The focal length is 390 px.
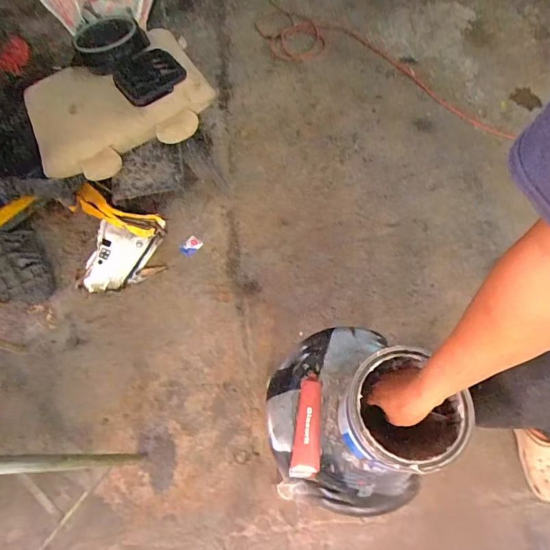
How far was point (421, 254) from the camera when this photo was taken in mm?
1352

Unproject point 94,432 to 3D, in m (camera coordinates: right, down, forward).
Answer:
(-0.520, 0.455, 1.138)

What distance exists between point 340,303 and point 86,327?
82.3 cm

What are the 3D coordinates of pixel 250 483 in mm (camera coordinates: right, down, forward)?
(-67, 571, 1080)

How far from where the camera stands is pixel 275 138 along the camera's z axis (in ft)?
4.808

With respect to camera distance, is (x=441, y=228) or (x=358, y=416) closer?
(x=358, y=416)

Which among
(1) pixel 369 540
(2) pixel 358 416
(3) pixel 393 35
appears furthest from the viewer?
(3) pixel 393 35

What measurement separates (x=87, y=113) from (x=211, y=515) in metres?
1.066

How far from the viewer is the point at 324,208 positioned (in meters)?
1.414

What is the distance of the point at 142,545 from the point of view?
1032 mm

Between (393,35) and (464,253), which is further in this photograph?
(393,35)

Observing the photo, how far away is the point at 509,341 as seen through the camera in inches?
15.50

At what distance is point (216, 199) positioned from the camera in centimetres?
143.4

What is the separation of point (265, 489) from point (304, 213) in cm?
88.1

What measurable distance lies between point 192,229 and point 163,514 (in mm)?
872

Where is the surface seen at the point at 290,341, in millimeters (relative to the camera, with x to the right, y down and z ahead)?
(48, 204, 1219)

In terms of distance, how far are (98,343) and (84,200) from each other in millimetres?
458

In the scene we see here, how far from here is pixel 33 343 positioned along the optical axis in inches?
49.53

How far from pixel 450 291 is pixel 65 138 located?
1.187 m

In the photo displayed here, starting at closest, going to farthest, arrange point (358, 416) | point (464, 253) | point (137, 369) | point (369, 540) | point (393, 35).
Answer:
1. point (358, 416)
2. point (369, 540)
3. point (137, 369)
4. point (464, 253)
5. point (393, 35)

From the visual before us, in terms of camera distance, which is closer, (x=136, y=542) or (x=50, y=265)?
(x=136, y=542)

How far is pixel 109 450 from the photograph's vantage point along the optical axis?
1.109 m

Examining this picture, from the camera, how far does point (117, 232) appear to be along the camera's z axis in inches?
52.15
